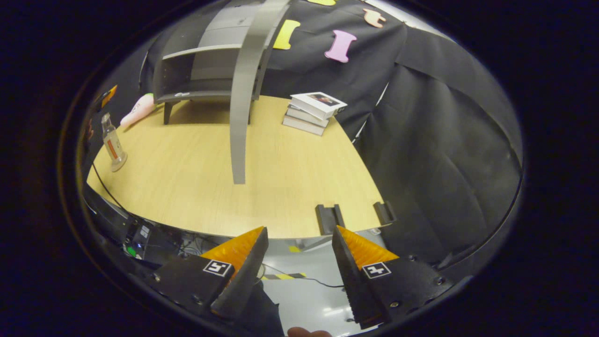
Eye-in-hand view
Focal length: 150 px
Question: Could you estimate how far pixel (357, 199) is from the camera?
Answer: 39.0 cm

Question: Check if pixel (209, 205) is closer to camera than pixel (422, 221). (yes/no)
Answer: yes

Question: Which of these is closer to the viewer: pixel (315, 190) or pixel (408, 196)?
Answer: pixel (315, 190)

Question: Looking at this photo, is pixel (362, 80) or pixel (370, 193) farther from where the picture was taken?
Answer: pixel (362, 80)

